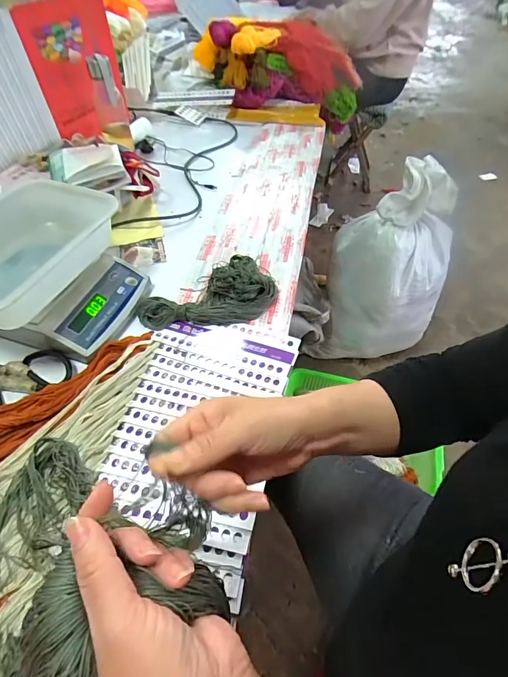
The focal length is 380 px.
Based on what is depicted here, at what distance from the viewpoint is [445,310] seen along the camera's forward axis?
5.349 feet

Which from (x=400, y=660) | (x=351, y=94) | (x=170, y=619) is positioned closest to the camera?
(x=170, y=619)

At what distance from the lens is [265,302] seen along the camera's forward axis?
0.640 m

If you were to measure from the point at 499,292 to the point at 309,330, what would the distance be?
3.607 ft

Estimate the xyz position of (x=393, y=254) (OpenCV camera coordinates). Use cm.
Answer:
(38.2, -22.9, 104.1)

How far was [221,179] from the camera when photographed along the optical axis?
3.060 ft

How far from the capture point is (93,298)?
2.016ft

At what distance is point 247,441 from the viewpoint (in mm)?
254

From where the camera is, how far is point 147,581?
0.691ft

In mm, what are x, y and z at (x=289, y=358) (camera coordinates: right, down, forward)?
(54, 30, 581)

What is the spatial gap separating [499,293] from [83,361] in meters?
1.816

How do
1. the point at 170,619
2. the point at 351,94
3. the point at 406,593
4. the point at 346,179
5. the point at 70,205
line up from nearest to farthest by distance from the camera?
the point at 170,619 → the point at 406,593 → the point at 70,205 → the point at 351,94 → the point at 346,179

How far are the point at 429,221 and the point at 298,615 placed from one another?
1.078 metres

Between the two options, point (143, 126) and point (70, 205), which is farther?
point (143, 126)

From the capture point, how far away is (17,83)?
773 millimetres

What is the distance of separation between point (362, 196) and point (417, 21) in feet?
2.600

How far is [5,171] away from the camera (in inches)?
30.71

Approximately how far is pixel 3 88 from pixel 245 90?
67.6cm

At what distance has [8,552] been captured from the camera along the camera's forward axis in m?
0.400

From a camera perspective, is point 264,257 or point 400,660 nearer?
point 400,660

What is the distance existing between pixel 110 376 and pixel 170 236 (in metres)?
0.364

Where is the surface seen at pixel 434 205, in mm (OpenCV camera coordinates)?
(494, -365, 1041)
